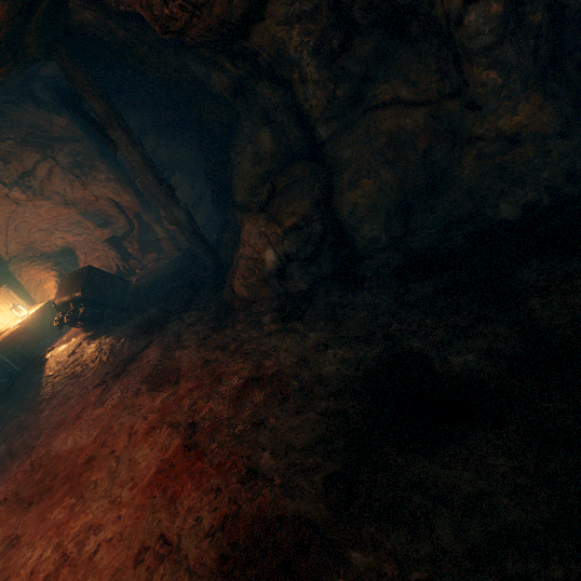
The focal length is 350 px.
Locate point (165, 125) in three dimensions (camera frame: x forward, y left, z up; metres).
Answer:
(8.88, 3.16, 4.21)

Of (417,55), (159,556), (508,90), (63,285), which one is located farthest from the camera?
(63,285)

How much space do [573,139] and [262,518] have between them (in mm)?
4830

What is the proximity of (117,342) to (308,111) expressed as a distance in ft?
17.8

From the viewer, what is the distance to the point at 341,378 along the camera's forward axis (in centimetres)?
322

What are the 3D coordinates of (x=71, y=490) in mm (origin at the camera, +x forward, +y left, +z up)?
(3859, 2339, -2147)

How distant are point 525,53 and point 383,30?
1.80 m

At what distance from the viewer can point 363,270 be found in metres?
4.52

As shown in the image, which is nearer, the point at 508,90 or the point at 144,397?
the point at 508,90

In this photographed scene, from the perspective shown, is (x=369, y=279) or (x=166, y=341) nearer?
(x=369, y=279)

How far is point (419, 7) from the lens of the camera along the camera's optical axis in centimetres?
377

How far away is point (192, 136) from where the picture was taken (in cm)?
887

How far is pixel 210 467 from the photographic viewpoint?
10.0 feet

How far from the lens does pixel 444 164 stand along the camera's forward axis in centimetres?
433

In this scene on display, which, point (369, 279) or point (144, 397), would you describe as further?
point (144, 397)

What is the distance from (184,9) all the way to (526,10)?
3.57m

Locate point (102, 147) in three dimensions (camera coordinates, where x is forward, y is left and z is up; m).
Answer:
(8.76, 4.68, 3.58)

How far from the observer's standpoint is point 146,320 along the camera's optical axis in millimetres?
6988

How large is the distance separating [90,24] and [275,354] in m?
5.64

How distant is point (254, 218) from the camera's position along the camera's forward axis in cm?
469

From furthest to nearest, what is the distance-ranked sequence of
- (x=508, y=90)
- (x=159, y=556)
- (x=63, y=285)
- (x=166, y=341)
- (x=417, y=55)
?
(x=63, y=285) → (x=166, y=341) → (x=417, y=55) → (x=508, y=90) → (x=159, y=556)

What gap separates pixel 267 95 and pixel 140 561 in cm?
571

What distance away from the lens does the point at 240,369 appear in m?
4.02
